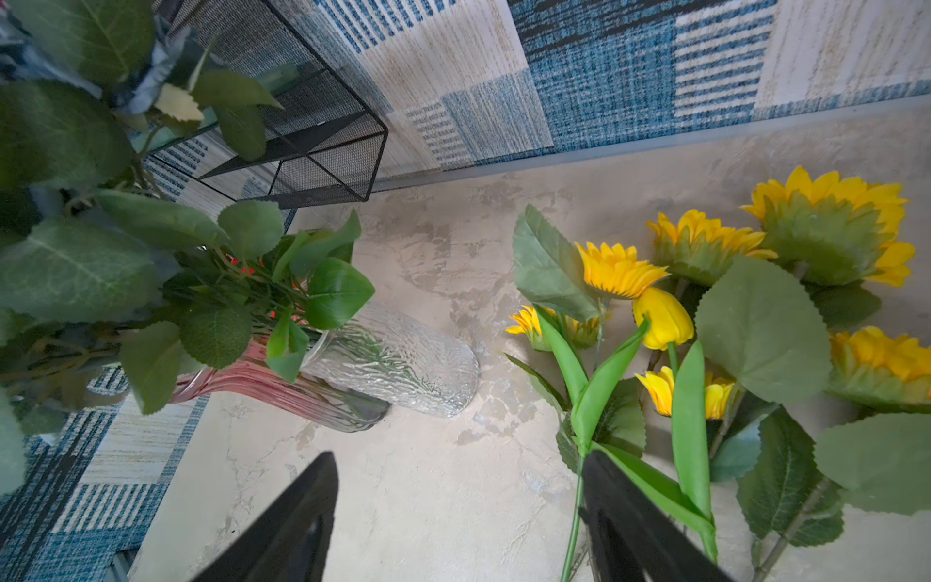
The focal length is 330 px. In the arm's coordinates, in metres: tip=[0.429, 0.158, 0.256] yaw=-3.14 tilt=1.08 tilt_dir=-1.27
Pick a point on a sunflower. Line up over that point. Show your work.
Sunflower: at (699, 245)
Going straight down, the gripper lands at: (599, 491)
Gap right in the picture: about 0.115 m
Gap up in the picture: about 0.155 m
Picture right, in the arm's axes = (cos(yaw), sin(yaw)) = (cos(-3.14), sin(-3.14)) = (-1.000, -0.002)
Picture up, in the arm's axes = (-sin(yaw), cos(yaw)) = (0.002, -1.000)
Move = gap right * picture right + gap up * picture up = 0.115 * (-1.000, -0.002) + 0.155 * (0.002, -1.000) = (-0.115, -0.155) m
New position = tip + move = (0.429, 0.158) + (-0.115, -0.155) = (0.314, 0.003) m
Length of the move = sqrt((-0.115)^2 + (-0.155)^2) = 0.193 m
Lined up before moving (within 0.02 m)? 0.193 >= 0.02, so no
